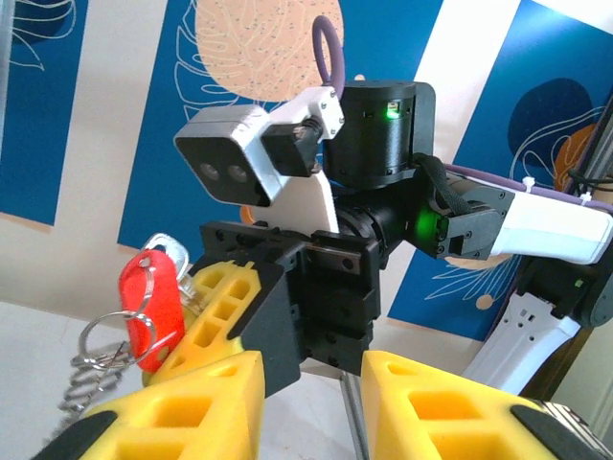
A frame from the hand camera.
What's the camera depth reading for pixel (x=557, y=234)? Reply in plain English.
Relative to the camera, pixel (x=557, y=234) sits at a depth of 34.1 cm.
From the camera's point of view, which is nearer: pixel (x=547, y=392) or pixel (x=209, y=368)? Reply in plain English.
Of pixel (x=547, y=392) and pixel (x=209, y=368), the lower depth value goes to pixel (x=209, y=368).
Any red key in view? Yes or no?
yes
